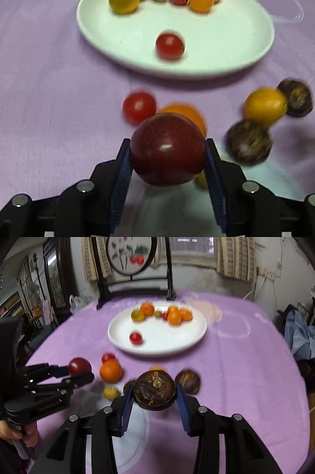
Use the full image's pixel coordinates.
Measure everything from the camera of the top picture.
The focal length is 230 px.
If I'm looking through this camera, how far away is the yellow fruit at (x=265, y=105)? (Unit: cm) From the lens, the yellow fruit at (x=265, y=105) is about 18.6 centimetres away.
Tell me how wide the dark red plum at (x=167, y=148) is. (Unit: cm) The width across the dark red plum at (x=167, y=148) works out to 3.5 centimetres.
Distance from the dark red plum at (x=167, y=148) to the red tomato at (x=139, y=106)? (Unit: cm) distance from the red tomato at (x=139, y=106) to the dark red plum at (x=167, y=148) is roughly 9.0 centimetres
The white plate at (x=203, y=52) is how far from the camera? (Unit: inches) In this image, the depth of the white plate at (x=203, y=52) is roughly 10.2 inches.
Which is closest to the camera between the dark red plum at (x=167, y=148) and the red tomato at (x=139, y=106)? Of the two, the dark red plum at (x=167, y=148) and the red tomato at (x=139, y=106), the one nearest the camera is the dark red plum.
